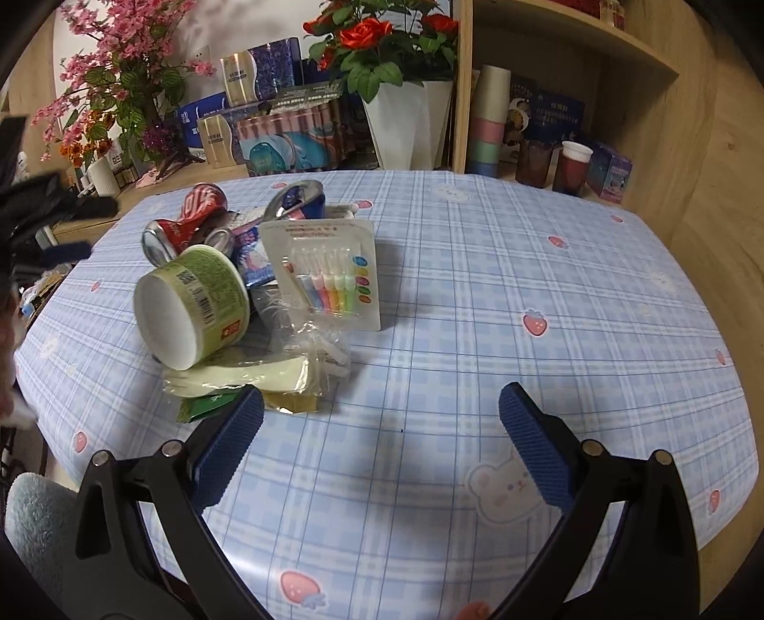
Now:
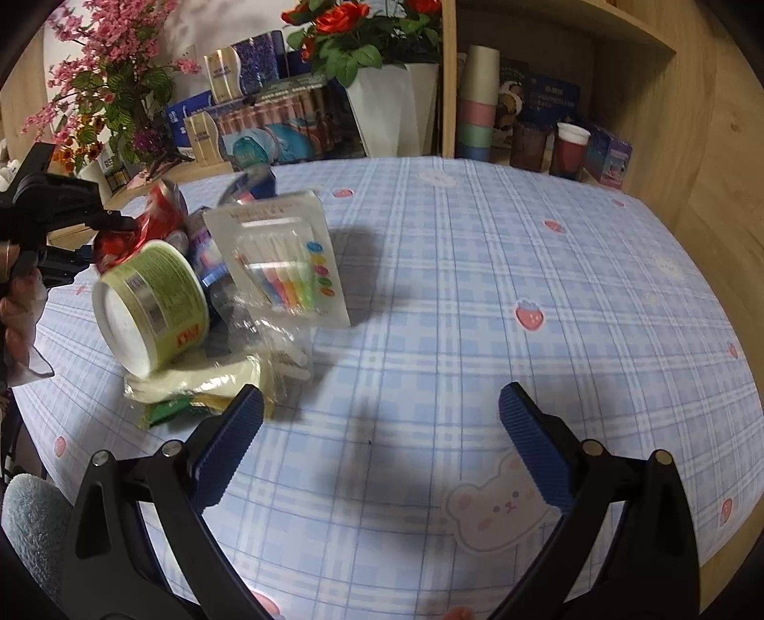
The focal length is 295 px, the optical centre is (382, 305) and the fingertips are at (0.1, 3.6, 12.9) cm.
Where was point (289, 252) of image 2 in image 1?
[339, 266]
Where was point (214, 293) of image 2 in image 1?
[257, 296]
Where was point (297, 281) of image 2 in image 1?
[342, 290]
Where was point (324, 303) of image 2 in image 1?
[361, 309]
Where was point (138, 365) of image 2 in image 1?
[181, 359]
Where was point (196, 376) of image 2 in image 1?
[239, 372]
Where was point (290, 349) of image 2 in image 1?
[331, 349]
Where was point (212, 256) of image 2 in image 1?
[256, 260]
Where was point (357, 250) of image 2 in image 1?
[381, 259]
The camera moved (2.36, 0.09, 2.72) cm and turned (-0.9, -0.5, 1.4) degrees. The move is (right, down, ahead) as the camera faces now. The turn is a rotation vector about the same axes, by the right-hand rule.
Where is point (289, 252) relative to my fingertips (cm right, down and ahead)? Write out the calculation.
In image 1: (339, 266)
Lens distortion: too large to triangulate
Depth ~ 15.1 cm
Right of the camera ~ -5.0 cm
Down from the camera ~ -2.8 cm
From the fingertips = (right, down, depth) - fingertips = (-5.0, -2.8, 15.1) - (0.1, 3.6, 12.9) = (-5.1, -6.4, 2.2) cm
Is that point where the fingertips would close? no
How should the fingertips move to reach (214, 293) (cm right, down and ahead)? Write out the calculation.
In image 1: (257, 296)
Lens distortion: too large to triangulate
Depth ~ 18.1 cm
Right of the camera ~ -11.7 cm
Down from the camera ~ -0.8 cm
From the fingertips = (right, down, depth) - fingertips = (-11.7, -0.8, 18.1) - (0.1, 3.6, 12.9) = (-11.8, -4.4, 5.2) cm
Is that point where the fingertips would close? no
